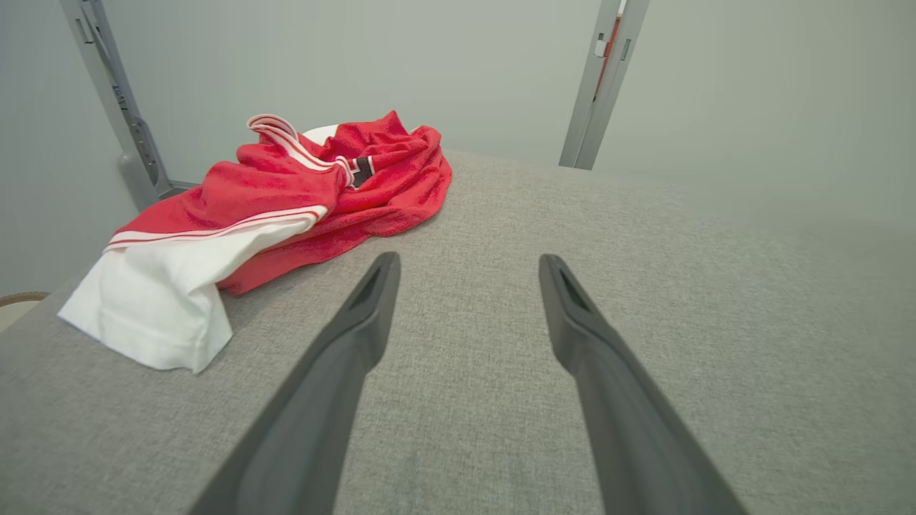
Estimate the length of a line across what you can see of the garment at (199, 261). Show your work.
Real size ~ 28.1 cm
Edge pixels: (90, 335), (402, 126)
Size in the image = sqrt((402 - 90)**2 + (335 - 126)**2) = 376 px
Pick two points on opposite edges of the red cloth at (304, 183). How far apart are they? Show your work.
Real size ~ 25.8 cm
Edge pixels: (155, 240), (438, 132)
Size in the image = sqrt((438 - 155)**2 + (240 - 132)**2) = 303 px
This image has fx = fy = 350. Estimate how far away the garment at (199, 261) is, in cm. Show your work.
Distance = focal length * real size / size in the image = 350 * 28.1 / 376 = 26.2 cm
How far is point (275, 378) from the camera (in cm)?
17.8
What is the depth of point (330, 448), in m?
0.065
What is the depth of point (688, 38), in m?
0.580
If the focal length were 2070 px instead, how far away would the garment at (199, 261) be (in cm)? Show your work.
Distance = focal length * real size / size in the image = 2070 * 28.1 / 376 = 154.7 cm
